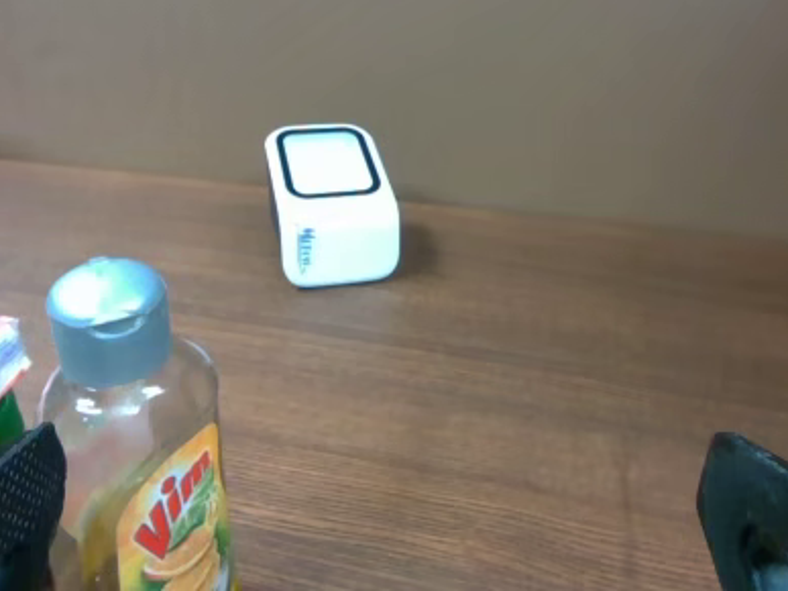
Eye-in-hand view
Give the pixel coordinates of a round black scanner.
I don't see a round black scanner.
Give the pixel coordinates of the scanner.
330,206
